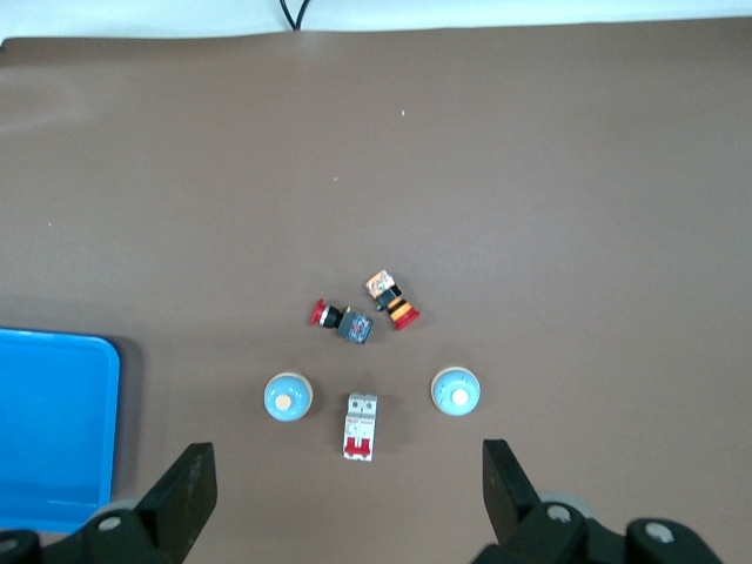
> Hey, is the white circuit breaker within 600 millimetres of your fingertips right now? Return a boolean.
True
